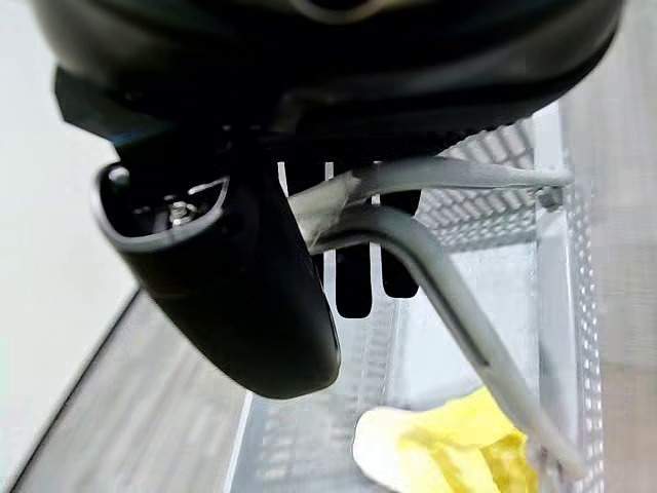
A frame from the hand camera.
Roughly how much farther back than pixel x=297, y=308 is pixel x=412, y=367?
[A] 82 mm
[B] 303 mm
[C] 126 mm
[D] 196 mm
[B] 303 mm

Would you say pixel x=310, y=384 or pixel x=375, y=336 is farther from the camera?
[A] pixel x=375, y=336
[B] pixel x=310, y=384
[A] pixel x=375, y=336

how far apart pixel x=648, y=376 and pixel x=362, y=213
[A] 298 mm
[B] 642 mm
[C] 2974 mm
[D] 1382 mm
[B] 642 mm

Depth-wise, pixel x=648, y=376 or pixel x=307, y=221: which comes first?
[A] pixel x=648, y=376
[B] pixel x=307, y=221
[B] pixel x=307, y=221

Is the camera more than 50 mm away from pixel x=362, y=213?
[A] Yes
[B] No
[A] Yes

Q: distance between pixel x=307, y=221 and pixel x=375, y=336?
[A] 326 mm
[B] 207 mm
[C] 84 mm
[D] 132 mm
[A] 326 mm

